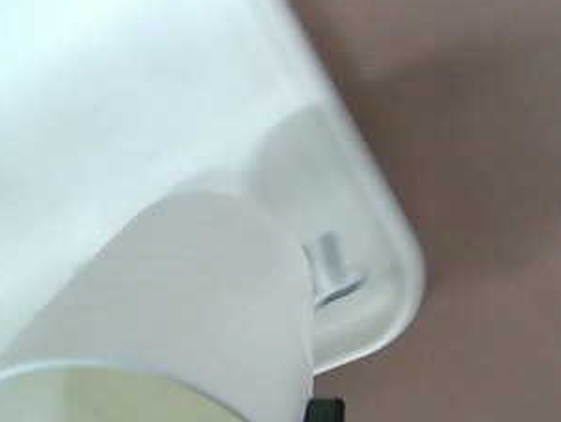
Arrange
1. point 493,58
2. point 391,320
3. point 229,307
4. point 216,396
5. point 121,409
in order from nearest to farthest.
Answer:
point 216,396 → point 229,307 → point 121,409 → point 493,58 → point 391,320

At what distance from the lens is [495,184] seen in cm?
23.5

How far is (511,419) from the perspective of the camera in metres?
0.266

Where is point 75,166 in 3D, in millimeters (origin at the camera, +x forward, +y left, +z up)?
(261, 72, 16)

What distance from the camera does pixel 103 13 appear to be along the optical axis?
0.779 feet

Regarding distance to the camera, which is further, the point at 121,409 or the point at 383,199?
the point at 383,199

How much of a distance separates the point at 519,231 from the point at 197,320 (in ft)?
0.457

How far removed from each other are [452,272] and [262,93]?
9.0cm

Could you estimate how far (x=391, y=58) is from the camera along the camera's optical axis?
22.7 centimetres

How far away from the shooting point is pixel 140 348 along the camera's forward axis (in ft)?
0.416

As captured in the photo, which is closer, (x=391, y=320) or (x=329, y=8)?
(x=329, y=8)

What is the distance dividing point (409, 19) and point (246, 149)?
6.9 centimetres

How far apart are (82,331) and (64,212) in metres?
0.145

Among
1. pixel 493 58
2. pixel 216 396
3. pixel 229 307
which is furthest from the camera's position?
pixel 493 58

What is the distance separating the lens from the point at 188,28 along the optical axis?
23.3 centimetres

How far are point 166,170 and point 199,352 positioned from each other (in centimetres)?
13.1

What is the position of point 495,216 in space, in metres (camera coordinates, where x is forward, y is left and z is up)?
(0.239, -0.073, -0.002)

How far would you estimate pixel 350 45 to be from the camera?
0.228 meters

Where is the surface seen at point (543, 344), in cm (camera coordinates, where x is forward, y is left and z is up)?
(25.3, -9.4, -4.8)

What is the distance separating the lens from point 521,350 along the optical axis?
0.837ft

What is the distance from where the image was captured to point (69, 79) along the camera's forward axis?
24.9 centimetres

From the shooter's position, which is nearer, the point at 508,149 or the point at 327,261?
the point at 508,149
